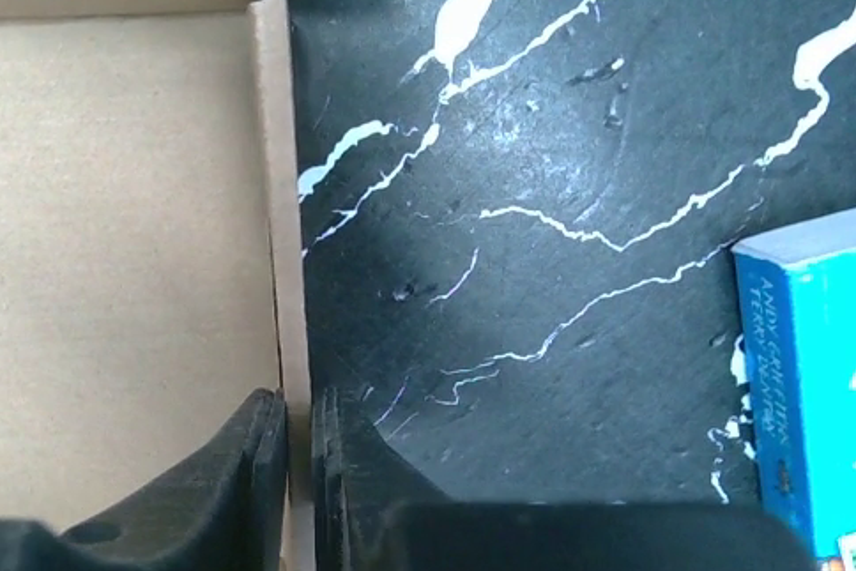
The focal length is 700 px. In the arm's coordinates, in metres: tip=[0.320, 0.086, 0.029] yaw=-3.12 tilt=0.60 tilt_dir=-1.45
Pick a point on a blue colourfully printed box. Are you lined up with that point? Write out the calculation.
Blue colourfully printed box: pixel (821, 280)
Where the gripper would land if it went straight down: (299, 401)
Gap right in the image ~ 0.100 m
Gap up in the image ~ 0.031 m
Image right, in the arm's axes = (cos(yaw), sin(yaw)) = (cos(-3.12), sin(-3.12)) = (-1.000, -0.022)
Image up, in the arm's axes = (-sin(yaw), cos(yaw)) = (0.022, -1.000)
Move = gap right * image right + gap up * image up = 0.100 * (-1.000, -0.022) + 0.031 * (0.022, -1.000) = (-0.099, -0.033) m
Target = tip + move = (0.320, 0.086) + (-0.099, -0.033) = (0.221, 0.053) m
Distance to move = sqrt((-0.099)**2 + (-0.033)**2) = 0.104 m
Lined up (within 0.02 m)? 0.104 >= 0.02, so no
